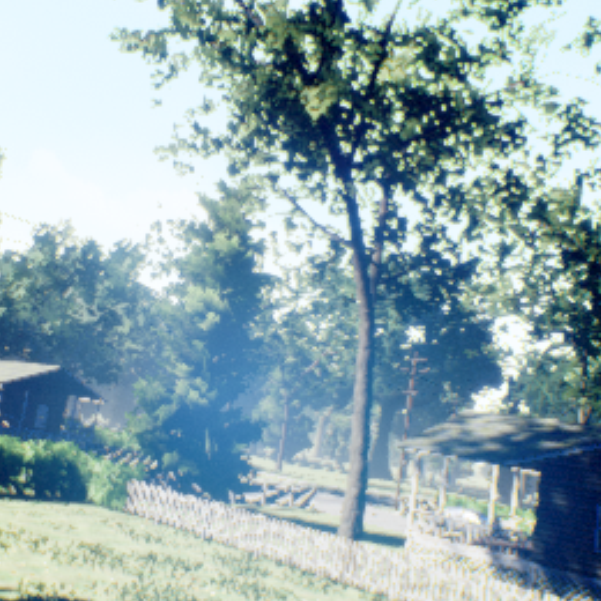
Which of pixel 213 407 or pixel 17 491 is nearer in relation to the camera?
pixel 17 491

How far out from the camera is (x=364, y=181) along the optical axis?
106 feet

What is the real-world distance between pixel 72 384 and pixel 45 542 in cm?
4491

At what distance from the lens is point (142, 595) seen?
16.2m

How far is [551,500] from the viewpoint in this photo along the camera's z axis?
94.1ft

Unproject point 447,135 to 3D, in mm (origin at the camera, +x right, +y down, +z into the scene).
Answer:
(4168, -4955, 23521)

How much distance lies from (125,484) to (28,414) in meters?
40.4

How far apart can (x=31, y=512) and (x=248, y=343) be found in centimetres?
1468

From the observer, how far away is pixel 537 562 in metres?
28.4

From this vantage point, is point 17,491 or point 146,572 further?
point 17,491

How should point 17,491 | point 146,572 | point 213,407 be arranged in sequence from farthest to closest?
point 213,407 > point 17,491 > point 146,572

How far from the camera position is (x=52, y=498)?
28.8m

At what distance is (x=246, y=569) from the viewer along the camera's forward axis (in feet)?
70.7

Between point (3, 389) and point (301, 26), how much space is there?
51.0m

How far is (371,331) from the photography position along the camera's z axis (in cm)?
2521

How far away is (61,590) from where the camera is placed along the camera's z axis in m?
15.1

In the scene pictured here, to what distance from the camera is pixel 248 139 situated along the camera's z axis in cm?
2829

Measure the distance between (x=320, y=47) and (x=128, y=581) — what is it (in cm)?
1634

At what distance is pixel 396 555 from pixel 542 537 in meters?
9.46

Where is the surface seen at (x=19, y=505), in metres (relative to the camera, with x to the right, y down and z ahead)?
(-10.30, 7.46, 25.38)

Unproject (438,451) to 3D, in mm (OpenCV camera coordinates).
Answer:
(5224, 6162, 31054)

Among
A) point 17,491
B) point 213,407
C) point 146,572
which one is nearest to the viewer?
point 146,572
